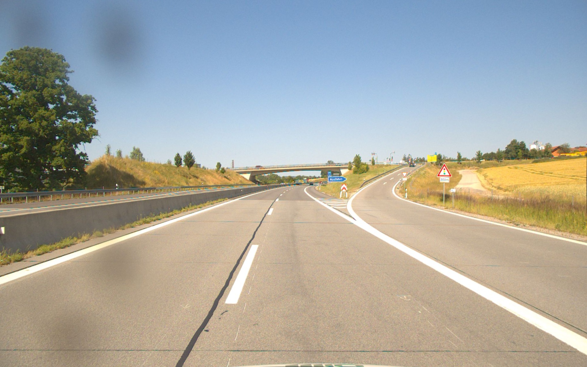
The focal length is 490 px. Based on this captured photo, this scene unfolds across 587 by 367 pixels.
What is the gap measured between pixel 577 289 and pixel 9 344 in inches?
293

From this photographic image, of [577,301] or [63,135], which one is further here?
[63,135]

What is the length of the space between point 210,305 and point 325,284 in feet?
6.71

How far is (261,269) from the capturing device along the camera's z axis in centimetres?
870

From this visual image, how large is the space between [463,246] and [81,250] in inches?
354

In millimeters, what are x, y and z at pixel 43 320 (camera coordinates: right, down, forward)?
(-2814, 1473, 5458)

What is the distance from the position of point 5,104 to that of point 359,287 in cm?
6058

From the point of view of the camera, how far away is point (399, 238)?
14.0m

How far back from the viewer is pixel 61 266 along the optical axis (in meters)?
8.84

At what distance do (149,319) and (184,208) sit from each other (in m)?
21.0

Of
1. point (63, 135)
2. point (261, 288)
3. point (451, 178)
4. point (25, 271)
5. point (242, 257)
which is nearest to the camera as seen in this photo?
point (261, 288)

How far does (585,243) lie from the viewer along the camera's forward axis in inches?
515

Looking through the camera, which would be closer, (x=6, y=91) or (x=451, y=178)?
(x=451, y=178)

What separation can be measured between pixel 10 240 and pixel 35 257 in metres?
0.64

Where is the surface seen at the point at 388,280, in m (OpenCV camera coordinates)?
(1.43, 1.51, 7.80)

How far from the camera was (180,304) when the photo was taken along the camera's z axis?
20.3ft

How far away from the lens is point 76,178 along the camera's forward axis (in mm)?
68178

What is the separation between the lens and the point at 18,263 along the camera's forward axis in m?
9.10

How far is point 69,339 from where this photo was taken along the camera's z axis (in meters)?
4.81

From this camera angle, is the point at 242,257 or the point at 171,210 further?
the point at 171,210

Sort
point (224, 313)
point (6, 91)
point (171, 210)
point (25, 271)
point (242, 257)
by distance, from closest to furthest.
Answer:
point (224, 313), point (25, 271), point (242, 257), point (171, 210), point (6, 91)

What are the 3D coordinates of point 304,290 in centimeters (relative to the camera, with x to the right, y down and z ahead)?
(9, 149, 705)

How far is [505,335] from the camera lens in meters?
5.11
